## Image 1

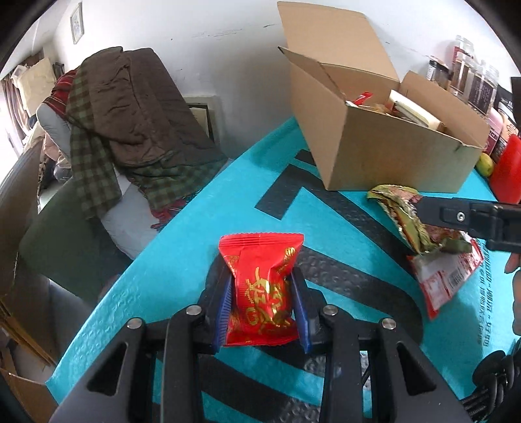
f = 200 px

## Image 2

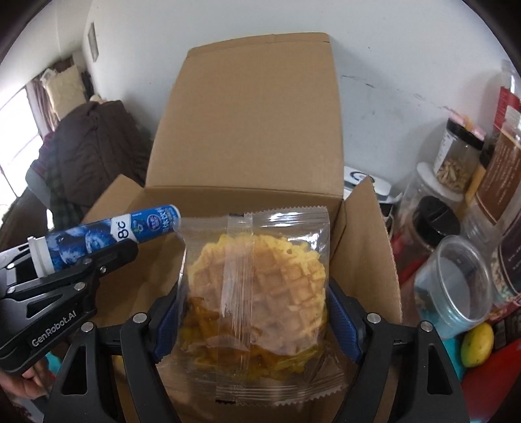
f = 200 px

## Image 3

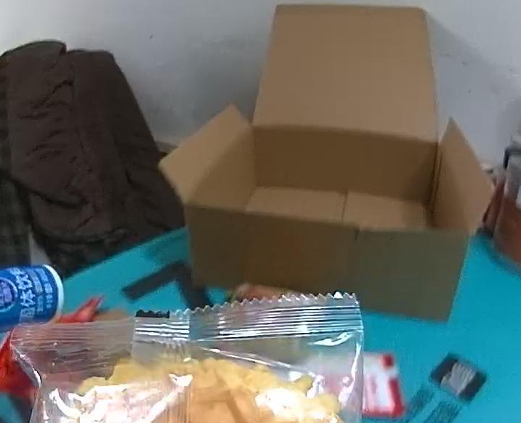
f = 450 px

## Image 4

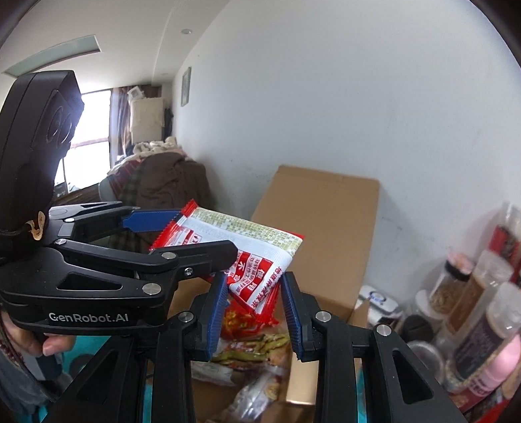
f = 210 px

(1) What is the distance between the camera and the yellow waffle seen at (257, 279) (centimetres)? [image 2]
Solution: Looks like 9.6 cm.
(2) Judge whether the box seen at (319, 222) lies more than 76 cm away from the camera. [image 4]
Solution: no
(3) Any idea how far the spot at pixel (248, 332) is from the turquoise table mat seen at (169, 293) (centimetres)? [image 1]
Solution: They're about 6.2 cm apart.
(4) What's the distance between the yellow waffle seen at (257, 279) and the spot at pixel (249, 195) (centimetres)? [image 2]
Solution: About 12.2 cm.
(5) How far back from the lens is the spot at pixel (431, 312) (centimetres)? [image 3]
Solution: That's 35.3 cm.
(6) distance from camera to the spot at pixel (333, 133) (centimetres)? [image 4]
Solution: Estimated at 43.6 cm.
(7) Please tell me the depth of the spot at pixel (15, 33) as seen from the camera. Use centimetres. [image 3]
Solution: About 166.9 cm.
